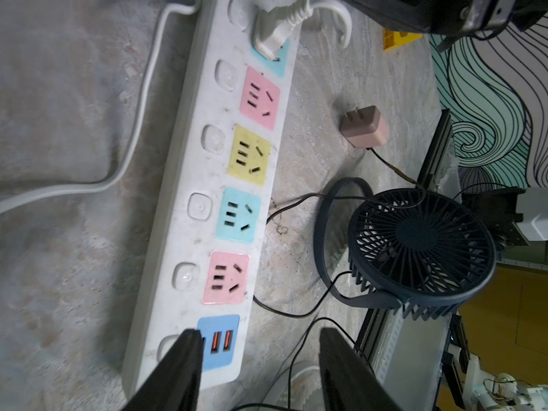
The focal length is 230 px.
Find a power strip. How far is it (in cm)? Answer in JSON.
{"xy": [197, 287], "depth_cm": 14.7}
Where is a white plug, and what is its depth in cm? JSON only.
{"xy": [276, 22], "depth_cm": 15.4}
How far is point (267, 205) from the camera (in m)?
0.18
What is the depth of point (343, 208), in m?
0.30
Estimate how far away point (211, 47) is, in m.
0.15
